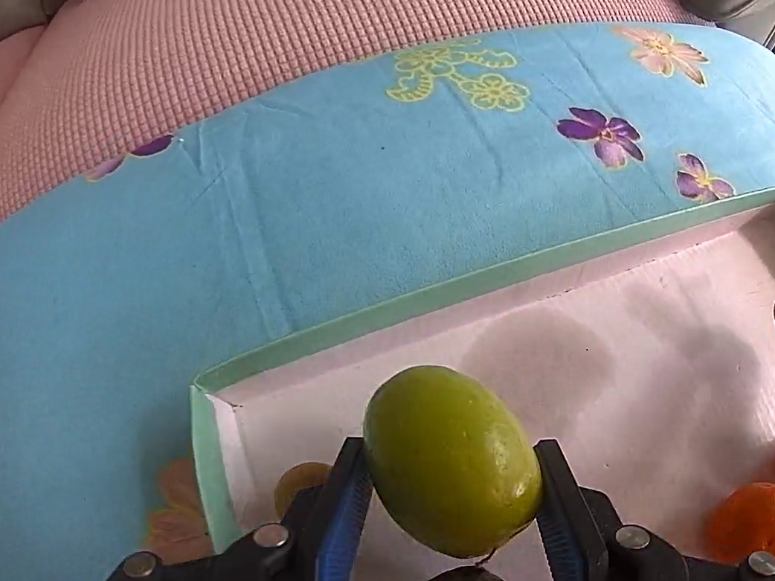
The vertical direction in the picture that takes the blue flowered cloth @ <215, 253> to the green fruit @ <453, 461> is down.
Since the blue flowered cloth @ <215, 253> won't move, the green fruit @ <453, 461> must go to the left in the image to meet it.
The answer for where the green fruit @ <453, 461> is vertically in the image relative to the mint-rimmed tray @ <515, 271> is down.
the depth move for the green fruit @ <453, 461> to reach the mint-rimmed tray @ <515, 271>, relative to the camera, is farther
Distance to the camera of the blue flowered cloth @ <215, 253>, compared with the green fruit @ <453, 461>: farther.
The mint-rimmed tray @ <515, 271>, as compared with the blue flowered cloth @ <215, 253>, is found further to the right in the image.
